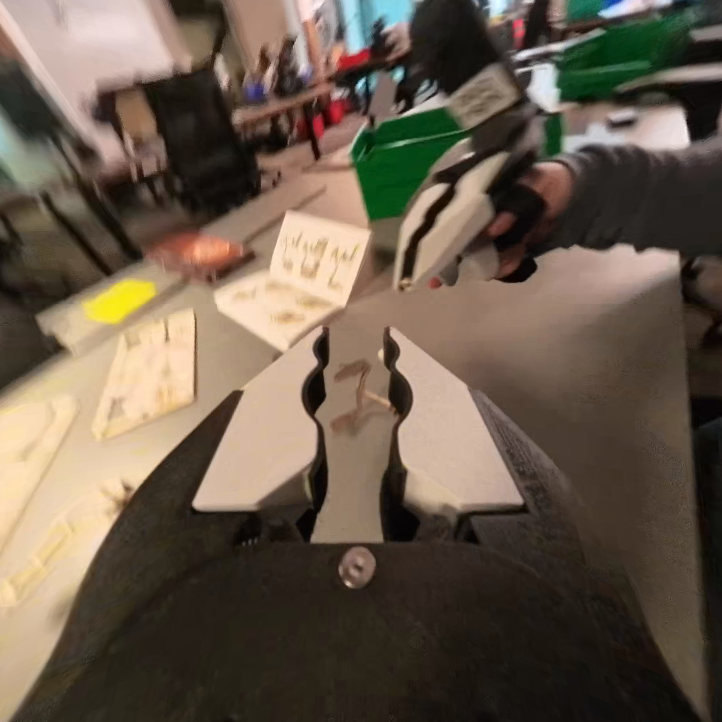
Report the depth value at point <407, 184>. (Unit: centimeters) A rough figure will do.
46 centimeters
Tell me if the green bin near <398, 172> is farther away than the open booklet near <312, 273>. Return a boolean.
true
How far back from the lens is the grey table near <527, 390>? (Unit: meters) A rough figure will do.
0.23 meters
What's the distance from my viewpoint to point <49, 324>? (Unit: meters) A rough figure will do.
0.46 meters
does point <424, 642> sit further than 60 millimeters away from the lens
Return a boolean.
false
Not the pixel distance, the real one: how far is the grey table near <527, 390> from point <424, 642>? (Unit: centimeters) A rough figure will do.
22 centimeters
